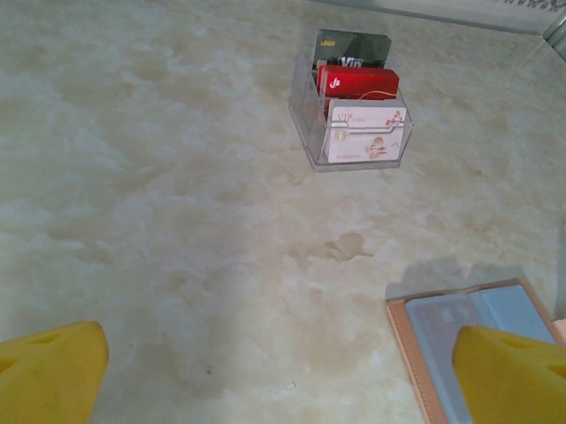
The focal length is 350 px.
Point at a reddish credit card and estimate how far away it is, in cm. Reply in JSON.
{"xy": [339, 81], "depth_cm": 34.1}
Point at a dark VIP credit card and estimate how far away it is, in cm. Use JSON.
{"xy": [339, 48], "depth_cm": 35.4}
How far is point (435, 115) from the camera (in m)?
0.46
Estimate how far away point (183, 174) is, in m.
0.31
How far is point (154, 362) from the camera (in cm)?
22.6
